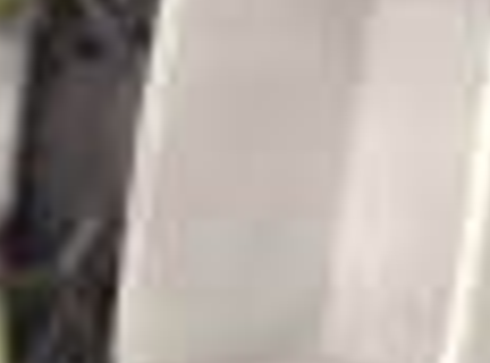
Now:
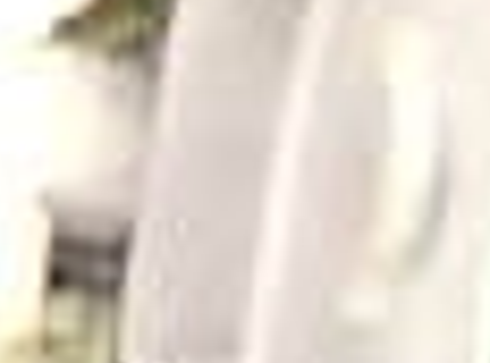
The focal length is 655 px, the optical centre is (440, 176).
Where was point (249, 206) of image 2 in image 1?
[287, 178]
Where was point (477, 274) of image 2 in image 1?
out of view
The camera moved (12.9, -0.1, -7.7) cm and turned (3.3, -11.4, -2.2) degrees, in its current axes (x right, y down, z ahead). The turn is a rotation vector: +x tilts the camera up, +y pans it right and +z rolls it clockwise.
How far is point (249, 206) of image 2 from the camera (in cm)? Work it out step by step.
Match in image 1: (287, 178)
Lens distortion: too large to triangulate
Estimated depth ≈ 47.6 cm
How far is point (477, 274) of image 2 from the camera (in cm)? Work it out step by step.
Match in image 1: out of view, so can't triangulate
Estimated depth ≈ 36.0 cm
